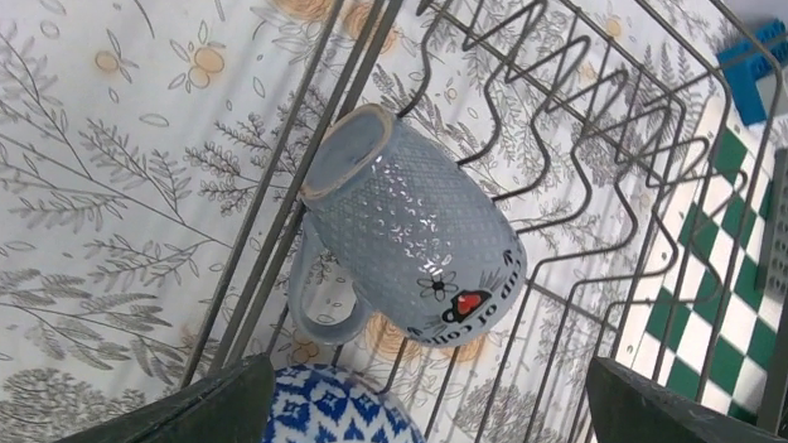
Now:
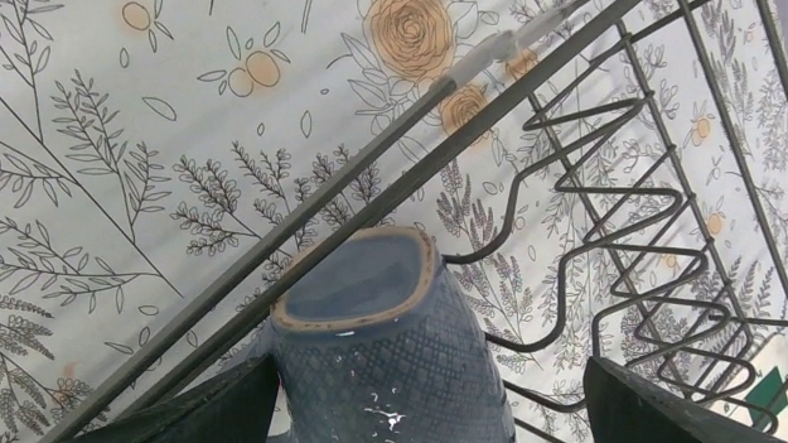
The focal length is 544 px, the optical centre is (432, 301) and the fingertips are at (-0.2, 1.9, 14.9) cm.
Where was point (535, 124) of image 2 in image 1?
[425, 10]
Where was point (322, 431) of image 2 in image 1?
[376, 258]
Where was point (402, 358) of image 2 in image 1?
[400, 175]
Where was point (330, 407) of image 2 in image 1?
[369, 230]
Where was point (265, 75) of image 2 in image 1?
[212, 64]
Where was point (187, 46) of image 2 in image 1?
[150, 67]
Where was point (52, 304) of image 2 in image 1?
[152, 288]
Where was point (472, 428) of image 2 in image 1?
[468, 211]
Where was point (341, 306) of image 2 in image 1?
[343, 167]
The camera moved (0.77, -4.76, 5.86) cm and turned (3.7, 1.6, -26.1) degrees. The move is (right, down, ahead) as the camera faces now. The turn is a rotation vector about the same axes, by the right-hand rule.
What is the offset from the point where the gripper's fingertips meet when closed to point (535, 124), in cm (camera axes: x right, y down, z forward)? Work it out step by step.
In image 1: (425, 10)
Lens distortion: small
Without the rotation = (425, 10) rotated by (-3.7, -1.6, 26.1) degrees = (528, 75)
Parallax in y = 75 − 124 = -49 px
Pixels from centre = 75 − 301 = -226 px
Depth = (focal length × move down − pixels from centre × move ahead) ÷ parallax = (544 × (-4.76) − (-226) × 5.86) ÷ (-49) = (-2589.44 − (-1324.36)) ÷ (-49) = -1265.08 ÷ (-49) = 25.8 cm
Right of the camera = (x − centre x) × depth ÷ focal length = (535 − 432) × 25.8 ÷ 544 = 4.9 cm
Down from the camera = (y − centre y) × depth ÷ focal length = (124 − 301) × 25.8 ÷ 544 = -8.4 cm
Offset = (right, down, depth) − fingertips = (4.9, -8.4, 25.8) − (-0.2, 1.9, 14.9) = (5.1, -10.3, 10.9) cm
Would the fingertips close on that exact spot? no
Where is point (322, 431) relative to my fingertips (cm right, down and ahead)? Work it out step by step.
In image 1: (376, 258)
Lens distortion: small
Without the rotation = (376, 258) rotated by (-3.7, -1.6, 26.1) degrees = (378, 268)
Parallax in y = 268 − 431 = -163 px
Pixels from centre = 268 − 301 = -33 px
Depth = (focal length × move down − pixels from centre × move ahead) ÷ parallax = (544 × (-4.76) − (-33) × 5.86) ÷ (-163) = (-2589.44 − (-193.38)) ÷ (-163) = -2396.06 ÷ (-163) = 14.7 cm
Right of the camera = (x − centre x) × depth ÷ focal length = (322 − 432) × 14.7 ÷ 544 = -3.0 cm
Down from the camera = (y − centre y) × depth ÷ focal length = (431 − 301) × 14.7 ÷ 544 = 3.5 cm
Offset = (right, down, depth) − fingertips = (-3.0, 3.5, 14.7) − (-0.2, 1.9, 14.9) = (-2.8, 1.6, -0.2) cm
Would the fingertips close on that exact spot? maybe
